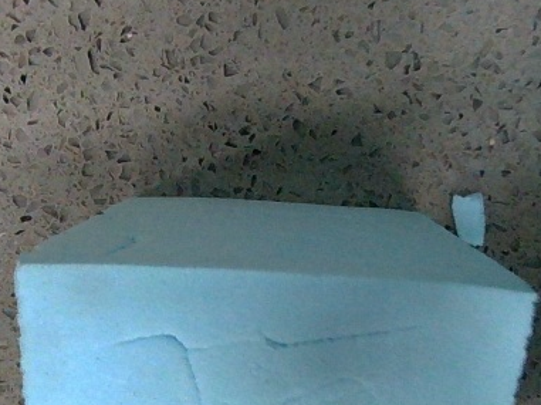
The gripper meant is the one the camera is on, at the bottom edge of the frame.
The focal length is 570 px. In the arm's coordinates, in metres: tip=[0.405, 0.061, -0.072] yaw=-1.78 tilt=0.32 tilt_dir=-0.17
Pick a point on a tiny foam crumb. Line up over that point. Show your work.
Tiny foam crumb: pixel (470, 216)
Going straight down, the gripper lands at: (314, 396)
Gap right in the picture ~ 0.032 m
Gap up in the picture ~ 0.030 m
Picture right, in the arm's axes = (cos(yaw), sin(yaw)) = (cos(-1.78), sin(-1.78)) = (-0.208, -0.978)
Picture up, in the arm's axes = (-sin(yaw), cos(yaw)) = (0.978, -0.208)
Move = gap right * picture right + gap up * picture up = 0.032 * (-0.208, -0.978) + 0.030 * (0.978, -0.208) = (0.023, -0.038) m
Target = tip + move = (0.405, 0.061) + (0.023, -0.038) = (0.428, 0.023) m
Length of the move = sqrt(0.023**2 + (-0.038)**2) = 0.044 m
Lined up to begin with (within 0.02 m)? 0.044 >= 0.02, so no
